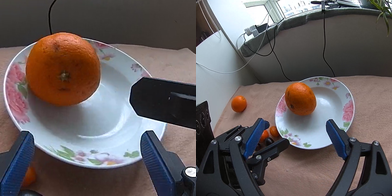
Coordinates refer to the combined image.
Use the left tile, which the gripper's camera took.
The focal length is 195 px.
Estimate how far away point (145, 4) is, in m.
0.47
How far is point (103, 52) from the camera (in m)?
0.26
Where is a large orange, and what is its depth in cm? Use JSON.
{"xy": [63, 69], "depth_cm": 16.5}
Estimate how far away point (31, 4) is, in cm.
35.6
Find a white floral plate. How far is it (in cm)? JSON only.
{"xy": [117, 129], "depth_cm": 20.3}
